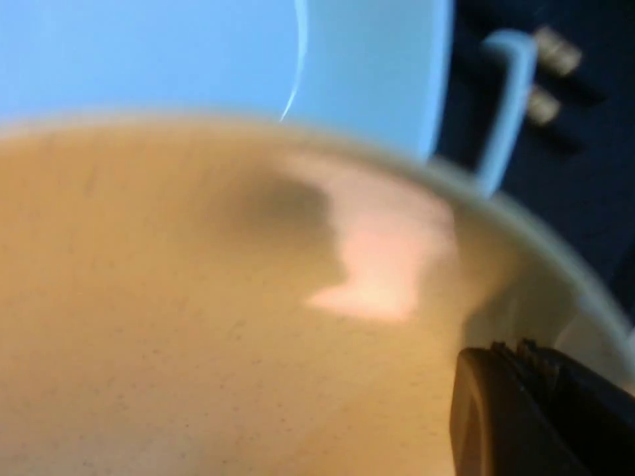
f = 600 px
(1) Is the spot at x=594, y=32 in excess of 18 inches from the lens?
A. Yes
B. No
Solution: B
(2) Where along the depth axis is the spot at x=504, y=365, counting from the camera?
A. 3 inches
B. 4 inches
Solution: B
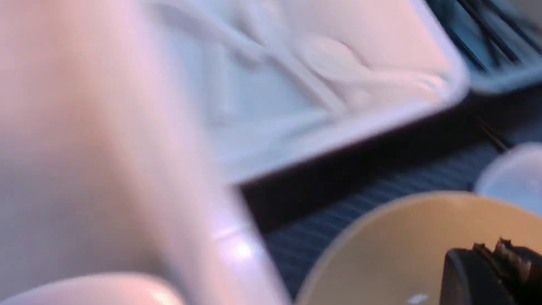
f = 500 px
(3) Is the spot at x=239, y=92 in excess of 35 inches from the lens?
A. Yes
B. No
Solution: B
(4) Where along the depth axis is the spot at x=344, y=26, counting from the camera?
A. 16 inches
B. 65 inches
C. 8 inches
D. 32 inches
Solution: A
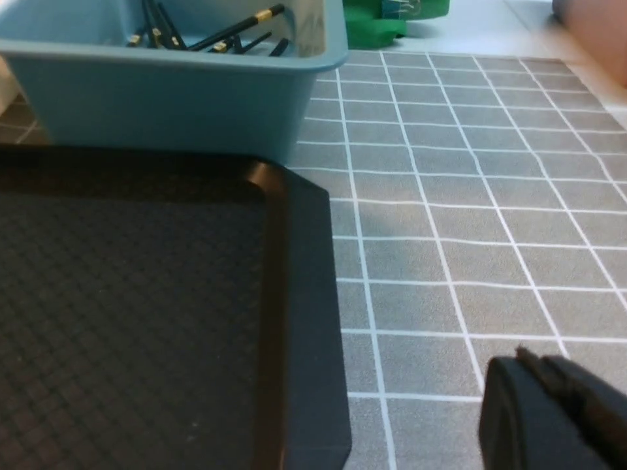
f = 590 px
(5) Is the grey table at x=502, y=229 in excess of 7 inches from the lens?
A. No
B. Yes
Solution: B
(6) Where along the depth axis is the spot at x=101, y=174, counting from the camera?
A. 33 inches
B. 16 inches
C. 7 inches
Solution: B
